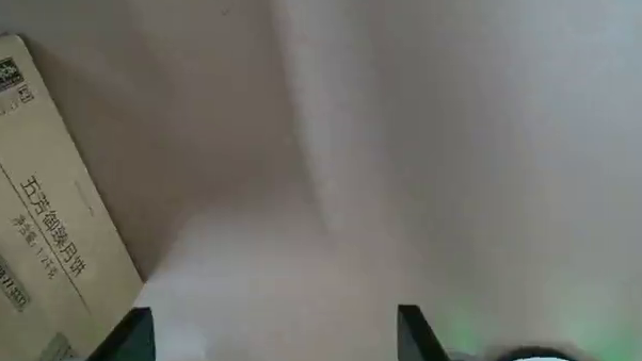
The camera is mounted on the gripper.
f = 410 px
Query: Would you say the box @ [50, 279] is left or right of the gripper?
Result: Left.
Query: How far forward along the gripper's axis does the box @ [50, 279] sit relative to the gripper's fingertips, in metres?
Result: ~0.248 meters.
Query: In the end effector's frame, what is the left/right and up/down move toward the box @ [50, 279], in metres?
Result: Left: 0.246 meters, down: 0.092 meters.
